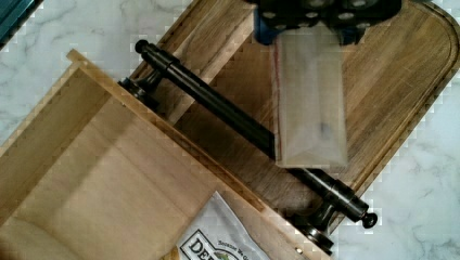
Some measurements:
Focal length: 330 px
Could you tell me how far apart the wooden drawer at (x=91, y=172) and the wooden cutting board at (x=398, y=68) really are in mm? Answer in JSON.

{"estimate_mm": 388}

